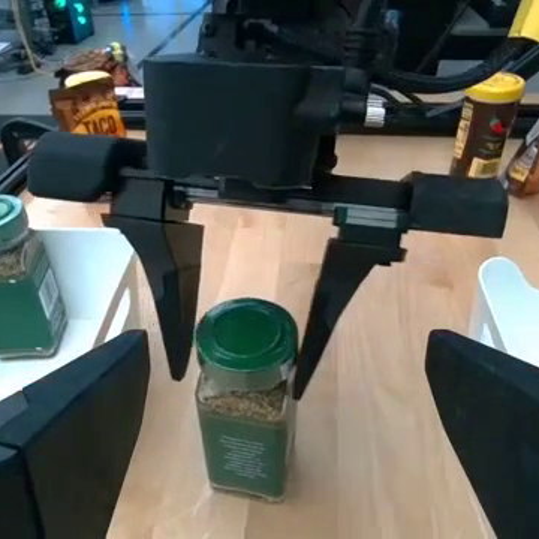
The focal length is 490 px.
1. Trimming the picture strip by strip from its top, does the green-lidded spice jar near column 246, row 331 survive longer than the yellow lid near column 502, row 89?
yes
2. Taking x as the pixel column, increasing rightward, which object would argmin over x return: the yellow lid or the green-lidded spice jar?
the green-lidded spice jar
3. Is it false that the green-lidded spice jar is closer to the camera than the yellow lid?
no
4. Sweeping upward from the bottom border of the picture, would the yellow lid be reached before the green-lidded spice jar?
no
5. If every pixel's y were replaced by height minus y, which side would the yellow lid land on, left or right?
right
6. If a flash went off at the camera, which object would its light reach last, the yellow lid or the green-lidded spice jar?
the yellow lid
